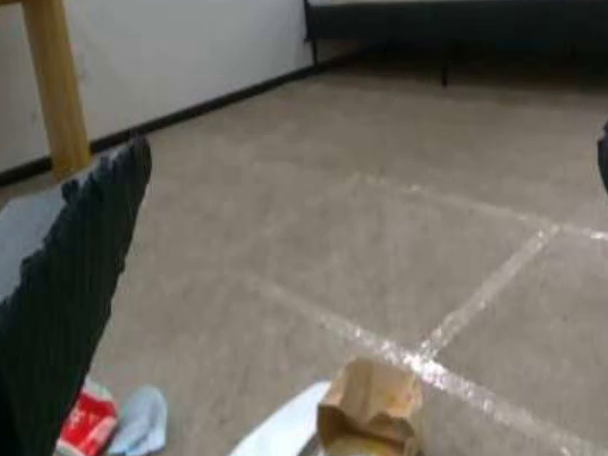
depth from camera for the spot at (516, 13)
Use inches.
That's 93.3 inches.
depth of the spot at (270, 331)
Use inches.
47.8 inches.
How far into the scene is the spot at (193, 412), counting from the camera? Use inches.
The spot at (193, 412) sits about 41.1 inches away.
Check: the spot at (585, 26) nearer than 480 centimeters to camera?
Yes.
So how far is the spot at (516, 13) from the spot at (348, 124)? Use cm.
That's roughly 84.1 centimeters.
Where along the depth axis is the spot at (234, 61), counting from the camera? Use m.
Approximately 3.048 meters.
